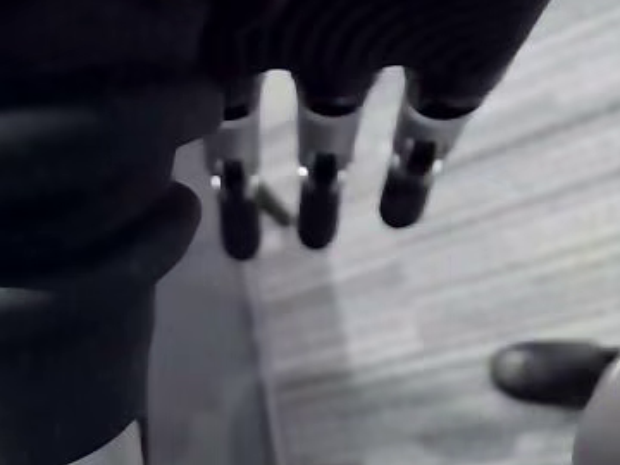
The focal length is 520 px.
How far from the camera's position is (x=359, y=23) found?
82mm

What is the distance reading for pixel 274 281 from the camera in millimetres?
672

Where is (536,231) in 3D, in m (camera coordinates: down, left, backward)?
(0.000, -0.236, -0.554)

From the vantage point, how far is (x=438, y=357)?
560 mm

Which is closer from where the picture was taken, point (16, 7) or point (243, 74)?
point (16, 7)

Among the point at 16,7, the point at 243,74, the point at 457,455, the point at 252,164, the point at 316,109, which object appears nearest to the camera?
the point at 16,7

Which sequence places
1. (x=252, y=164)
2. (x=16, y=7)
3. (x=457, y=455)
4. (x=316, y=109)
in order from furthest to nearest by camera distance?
(x=457, y=455)
(x=252, y=164)
(x=316, y=109)
(x=16, y=7)

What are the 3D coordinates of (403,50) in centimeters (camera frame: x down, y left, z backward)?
(-2.9, -1.5, -8.9)

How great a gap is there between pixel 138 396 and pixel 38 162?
0.041 m

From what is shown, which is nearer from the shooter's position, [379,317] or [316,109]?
[316,109]

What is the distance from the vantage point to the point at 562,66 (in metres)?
0.587

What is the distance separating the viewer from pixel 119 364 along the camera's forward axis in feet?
0.217

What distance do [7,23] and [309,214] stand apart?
0.482 feet

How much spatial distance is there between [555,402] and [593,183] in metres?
0.225

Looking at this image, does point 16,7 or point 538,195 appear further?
point 538,195

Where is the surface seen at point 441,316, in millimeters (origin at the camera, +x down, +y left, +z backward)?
(92, -145, -569)

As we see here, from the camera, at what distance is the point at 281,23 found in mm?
78

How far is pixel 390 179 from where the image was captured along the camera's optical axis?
0.166 meters

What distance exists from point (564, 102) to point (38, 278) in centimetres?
61.5

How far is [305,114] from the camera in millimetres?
130

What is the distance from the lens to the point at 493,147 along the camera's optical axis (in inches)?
23.37

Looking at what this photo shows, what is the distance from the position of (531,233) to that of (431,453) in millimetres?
258

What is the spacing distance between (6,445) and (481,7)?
3.52 inches
